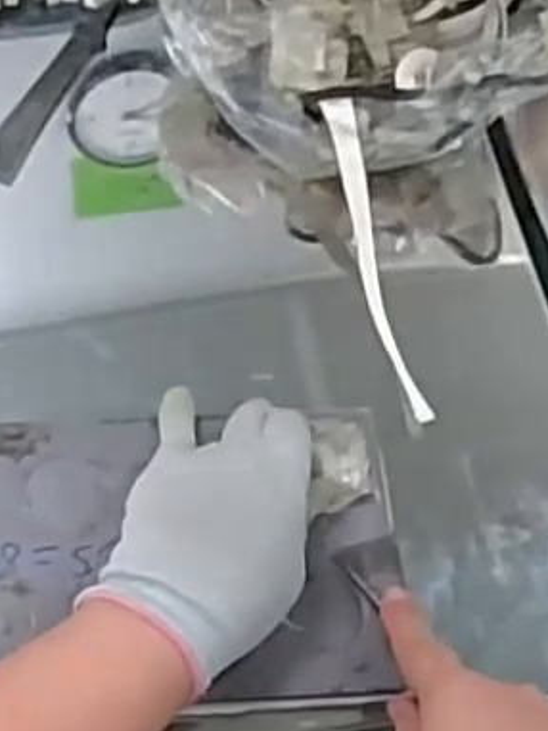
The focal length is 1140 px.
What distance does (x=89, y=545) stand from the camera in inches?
21.06

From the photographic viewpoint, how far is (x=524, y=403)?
0.694m

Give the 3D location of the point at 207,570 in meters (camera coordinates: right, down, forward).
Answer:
(-0.027, 0.086, 0.470)

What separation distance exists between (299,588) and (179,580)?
66 mm

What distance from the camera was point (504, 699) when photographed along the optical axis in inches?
16.71

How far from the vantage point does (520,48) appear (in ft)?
2.134

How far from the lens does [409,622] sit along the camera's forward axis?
50.5cm

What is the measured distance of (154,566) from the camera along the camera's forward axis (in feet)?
1.568

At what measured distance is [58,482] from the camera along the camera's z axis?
55.1cm

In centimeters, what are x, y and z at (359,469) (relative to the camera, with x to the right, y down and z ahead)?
(4.2, 5.2, 57.1)

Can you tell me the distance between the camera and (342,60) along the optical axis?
2.169 ft

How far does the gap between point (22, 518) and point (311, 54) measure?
0.997 feet

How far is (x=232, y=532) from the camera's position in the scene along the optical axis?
0.482 m

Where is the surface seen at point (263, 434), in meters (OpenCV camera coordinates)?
(-0.005, 0.032, 0.512)
